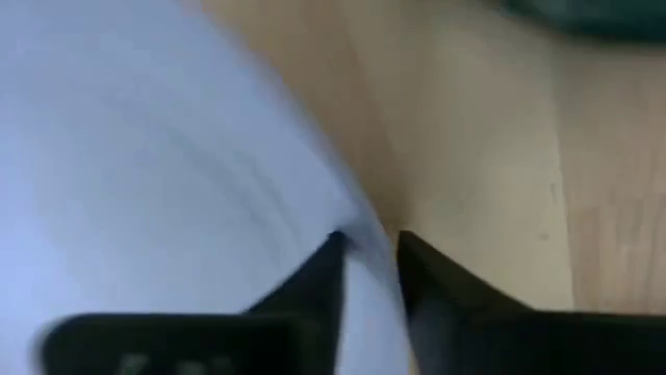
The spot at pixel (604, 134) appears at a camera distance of 0.092 m.
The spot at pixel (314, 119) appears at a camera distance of 0.098 m.
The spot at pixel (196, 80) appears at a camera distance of 0.096 m.
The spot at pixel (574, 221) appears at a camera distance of 0.107 m.
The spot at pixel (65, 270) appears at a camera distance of 0.138 m.
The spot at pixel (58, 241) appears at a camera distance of 0.130 m.
